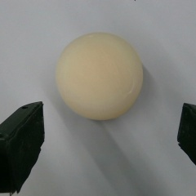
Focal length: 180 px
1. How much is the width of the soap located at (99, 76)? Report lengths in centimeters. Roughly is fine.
6 cm
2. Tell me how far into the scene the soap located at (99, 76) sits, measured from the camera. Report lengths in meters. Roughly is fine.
0.12 m
